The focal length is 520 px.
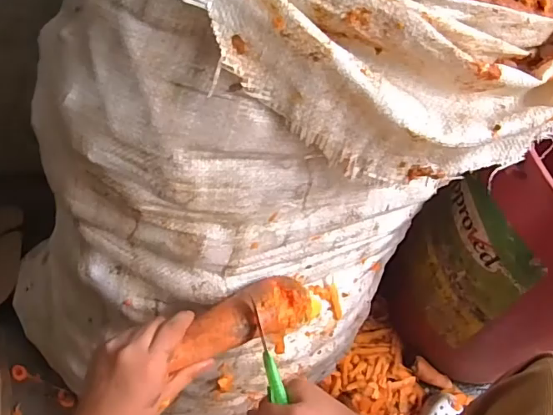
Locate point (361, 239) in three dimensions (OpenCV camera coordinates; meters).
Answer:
(0.090, 0.034, 0.542)

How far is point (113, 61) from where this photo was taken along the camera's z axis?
0.344m

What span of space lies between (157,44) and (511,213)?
459mm

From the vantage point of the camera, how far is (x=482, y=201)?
2.077 ft

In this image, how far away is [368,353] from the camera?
0.901 meters

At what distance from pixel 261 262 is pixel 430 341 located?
0.529 metres

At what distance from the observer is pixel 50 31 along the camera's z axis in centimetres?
39.3

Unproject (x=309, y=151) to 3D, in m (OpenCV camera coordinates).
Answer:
(0.025, -0.042, 0.385)

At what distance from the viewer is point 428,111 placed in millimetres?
348

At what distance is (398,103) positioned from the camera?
0.334 metres

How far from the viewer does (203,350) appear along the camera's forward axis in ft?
1.317

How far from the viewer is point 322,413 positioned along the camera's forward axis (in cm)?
38.1

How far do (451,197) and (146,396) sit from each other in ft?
1.754

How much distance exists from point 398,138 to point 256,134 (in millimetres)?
101

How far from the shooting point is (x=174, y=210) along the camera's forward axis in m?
0.398

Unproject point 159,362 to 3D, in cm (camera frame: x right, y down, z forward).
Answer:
(-8.6, 11.6, 36.5)
